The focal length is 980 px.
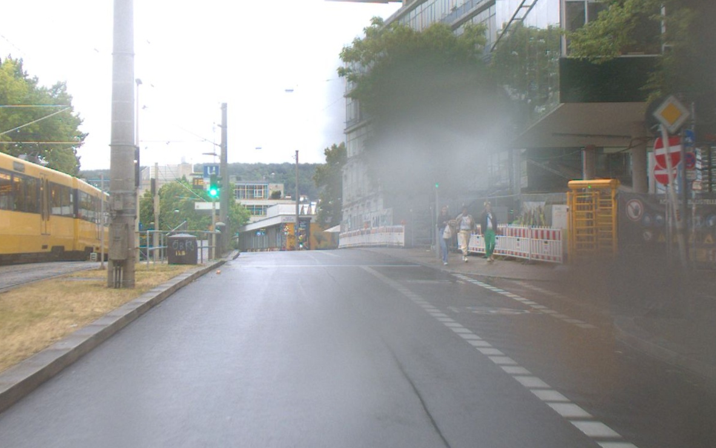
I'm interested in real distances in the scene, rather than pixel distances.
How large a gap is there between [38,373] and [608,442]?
4.65m

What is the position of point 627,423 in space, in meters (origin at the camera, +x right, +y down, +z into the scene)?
(2.04, 1.43, 7.49)

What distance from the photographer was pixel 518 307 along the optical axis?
1697cm

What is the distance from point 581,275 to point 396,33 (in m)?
24.9

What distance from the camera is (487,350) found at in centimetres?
1127

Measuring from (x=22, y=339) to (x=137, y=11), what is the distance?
8985mm

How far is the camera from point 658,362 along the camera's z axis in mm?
10945

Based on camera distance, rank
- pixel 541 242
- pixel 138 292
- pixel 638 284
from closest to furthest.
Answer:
pixel 138 292, pixel 638 284, pixel 541 242

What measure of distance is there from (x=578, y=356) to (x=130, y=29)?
1028cm

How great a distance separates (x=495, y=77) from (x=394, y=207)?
834 cm

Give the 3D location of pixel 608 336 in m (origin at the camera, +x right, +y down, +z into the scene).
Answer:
(3.33, 1.42, 13.16)

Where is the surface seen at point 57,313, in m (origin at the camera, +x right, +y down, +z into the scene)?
(-3.95, 1.12, 12.82)

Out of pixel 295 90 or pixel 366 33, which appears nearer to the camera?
pixel 366 33

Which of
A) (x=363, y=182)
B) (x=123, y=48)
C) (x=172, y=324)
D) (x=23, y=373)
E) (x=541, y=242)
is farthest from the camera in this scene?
(x=363, y=182)

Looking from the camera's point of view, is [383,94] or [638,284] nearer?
[638,284]

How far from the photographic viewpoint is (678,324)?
43.5 feet

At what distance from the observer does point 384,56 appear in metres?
48.6

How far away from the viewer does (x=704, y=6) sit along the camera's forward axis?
10.7 metres

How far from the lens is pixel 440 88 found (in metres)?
52.1

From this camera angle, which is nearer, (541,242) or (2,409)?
(2,409)

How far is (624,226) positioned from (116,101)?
14.4m

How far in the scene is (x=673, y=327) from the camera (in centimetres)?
1295

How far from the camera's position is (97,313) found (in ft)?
41.8
